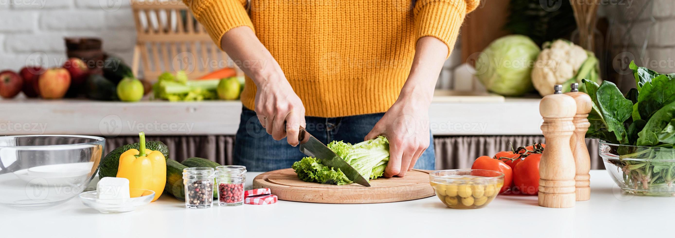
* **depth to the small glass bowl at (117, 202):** 120 cm
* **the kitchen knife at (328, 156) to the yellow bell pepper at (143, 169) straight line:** 35 cm
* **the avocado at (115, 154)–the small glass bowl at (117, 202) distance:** 22 cm
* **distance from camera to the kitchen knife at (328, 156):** 140 cm
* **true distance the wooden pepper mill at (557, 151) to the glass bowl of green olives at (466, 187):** 17 cm
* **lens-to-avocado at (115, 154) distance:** 139 cm
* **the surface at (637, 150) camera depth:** 129 cm
